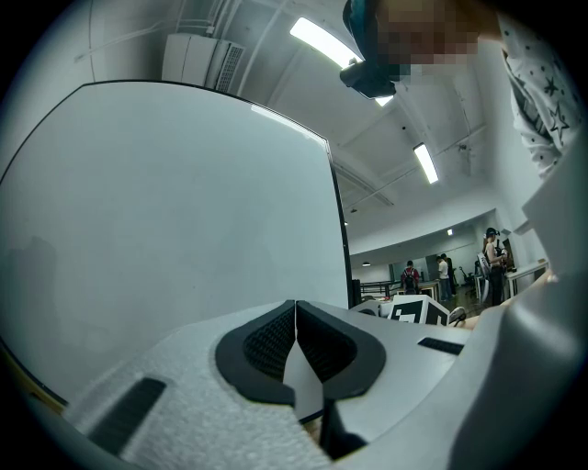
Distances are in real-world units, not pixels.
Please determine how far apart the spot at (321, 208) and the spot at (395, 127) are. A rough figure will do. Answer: The spot at (395, 127) lies at a distance from the spot at (321, 208) of about 9 feet.
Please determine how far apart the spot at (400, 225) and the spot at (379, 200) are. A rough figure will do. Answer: The spot at (379, 200) lies at a distance from the spot at (400, 225) of about 3 feet.
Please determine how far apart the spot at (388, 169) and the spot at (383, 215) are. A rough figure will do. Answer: The spot at (383, 215) lies at a distance from the spot at (388, 169) of about 5 feet.
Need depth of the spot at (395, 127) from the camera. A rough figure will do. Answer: The distance from the camera to the spot at (395, 127) is 5 feet.
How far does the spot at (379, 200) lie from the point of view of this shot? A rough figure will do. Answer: The spot at (379, 200) is at a depth of 12 feet.
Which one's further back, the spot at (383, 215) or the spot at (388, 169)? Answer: Seen from the camera, of the spot at (383, 215) and the spot at (388, 169) the further one is the spot at (383, 215).
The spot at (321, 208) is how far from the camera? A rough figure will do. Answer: The spot at (321, 208) is at a depth of 1 foot.
